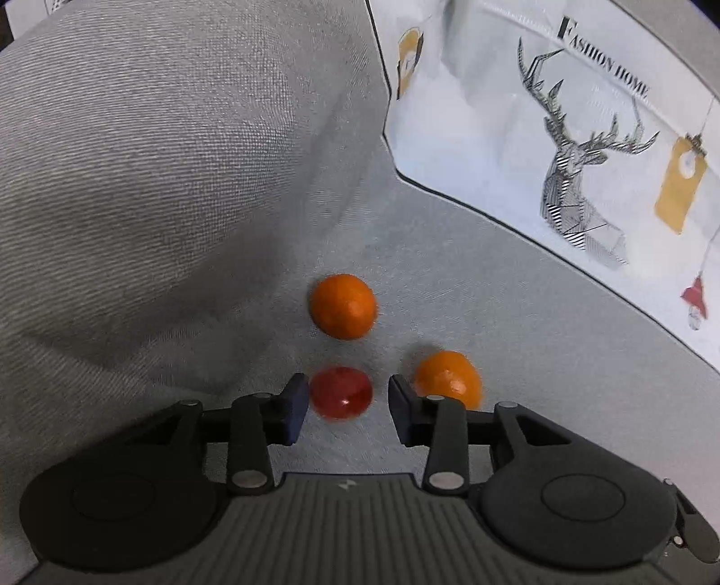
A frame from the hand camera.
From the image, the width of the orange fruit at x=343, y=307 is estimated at 38 millimeters.
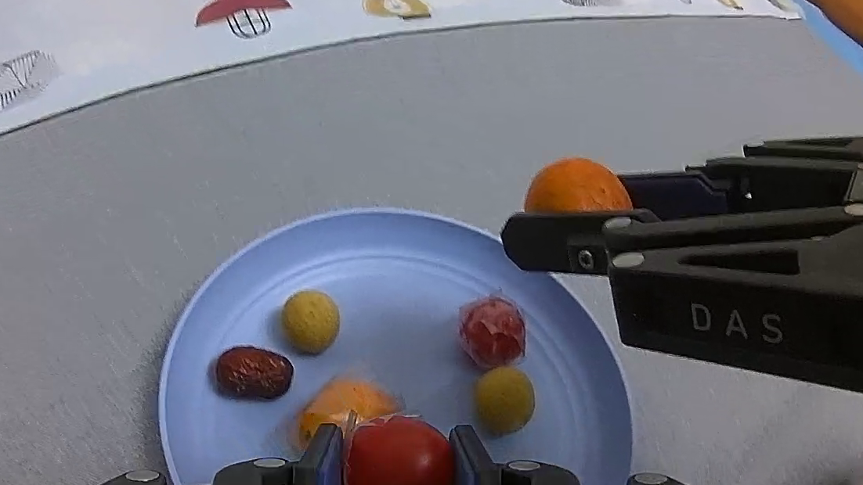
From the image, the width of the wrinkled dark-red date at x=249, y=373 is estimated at 21 millimeters.
